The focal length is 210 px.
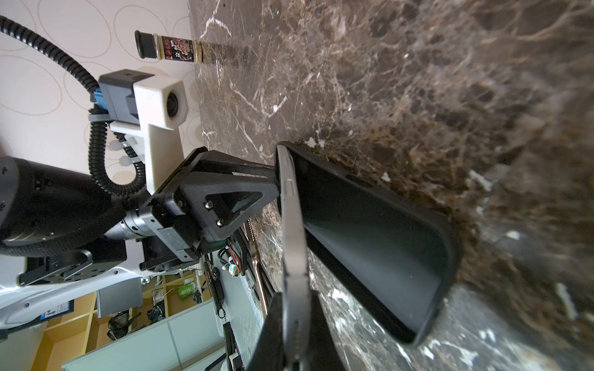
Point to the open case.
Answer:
[385, 240]

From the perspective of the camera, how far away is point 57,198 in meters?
0.159

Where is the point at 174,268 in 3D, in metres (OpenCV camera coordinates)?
(-0.218, 0.141, 0.369)

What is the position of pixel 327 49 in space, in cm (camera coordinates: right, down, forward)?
(1.9, -7.9, 13.0)

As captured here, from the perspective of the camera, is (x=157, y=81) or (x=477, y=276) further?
(x=157, y=81)

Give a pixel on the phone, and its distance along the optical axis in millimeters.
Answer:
(292, 225), 76 millimeters

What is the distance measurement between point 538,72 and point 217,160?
20.3 centimetres

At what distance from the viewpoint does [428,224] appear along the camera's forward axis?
8.8 centimetres

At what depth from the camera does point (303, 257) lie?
6.6 cm

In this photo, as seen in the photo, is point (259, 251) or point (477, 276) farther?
point (259, 251)

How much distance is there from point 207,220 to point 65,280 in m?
0.173

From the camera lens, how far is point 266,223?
27.5 cm

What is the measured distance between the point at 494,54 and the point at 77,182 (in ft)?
0.906

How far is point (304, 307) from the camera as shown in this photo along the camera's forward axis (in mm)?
63

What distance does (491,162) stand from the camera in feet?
0.241

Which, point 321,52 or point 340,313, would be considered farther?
point 340,313

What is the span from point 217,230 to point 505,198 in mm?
198

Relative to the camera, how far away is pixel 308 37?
5.63 inches

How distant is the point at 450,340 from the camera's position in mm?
96
